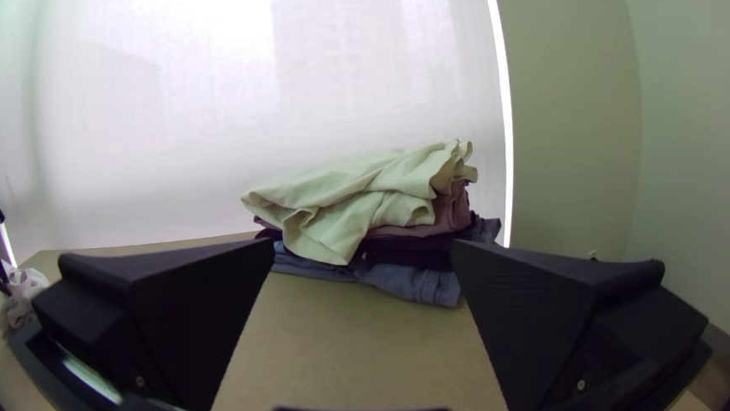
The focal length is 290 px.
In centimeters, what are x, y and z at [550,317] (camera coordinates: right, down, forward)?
(4.1, 2.7, 5.2)

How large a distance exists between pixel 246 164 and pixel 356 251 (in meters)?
0.36

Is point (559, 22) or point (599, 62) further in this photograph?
point (559, 22)

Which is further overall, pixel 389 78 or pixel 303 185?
pixel 389 78

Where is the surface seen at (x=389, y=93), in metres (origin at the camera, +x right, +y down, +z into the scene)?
(0.054, -0.243, 0.590)

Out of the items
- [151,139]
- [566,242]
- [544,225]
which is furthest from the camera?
[544,225]

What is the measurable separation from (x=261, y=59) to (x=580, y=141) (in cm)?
69.6

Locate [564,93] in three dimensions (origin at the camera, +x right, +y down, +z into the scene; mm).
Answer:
(430, -226, 472)

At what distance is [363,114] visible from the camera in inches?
23.28

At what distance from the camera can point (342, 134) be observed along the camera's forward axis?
1.946 feet

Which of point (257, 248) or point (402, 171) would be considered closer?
point (257, 248)

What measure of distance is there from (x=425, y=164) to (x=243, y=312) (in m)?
0.25

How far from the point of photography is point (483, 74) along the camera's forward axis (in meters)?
0.62

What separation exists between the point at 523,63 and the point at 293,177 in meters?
0.59

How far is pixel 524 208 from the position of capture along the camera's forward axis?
684 millimetres

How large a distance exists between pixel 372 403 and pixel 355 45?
612 mm

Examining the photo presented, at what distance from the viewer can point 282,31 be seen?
19.73 inches

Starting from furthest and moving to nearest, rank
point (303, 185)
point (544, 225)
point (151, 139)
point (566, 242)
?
point (544, 225), point (566, 242), point (151, 139), point (303, 185)

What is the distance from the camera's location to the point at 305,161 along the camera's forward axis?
593 millimetres

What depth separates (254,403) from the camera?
18.3cm

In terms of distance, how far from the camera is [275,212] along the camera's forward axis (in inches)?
15.60

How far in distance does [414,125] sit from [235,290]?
23.63 inches

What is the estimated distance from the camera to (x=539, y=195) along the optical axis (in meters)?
0.62
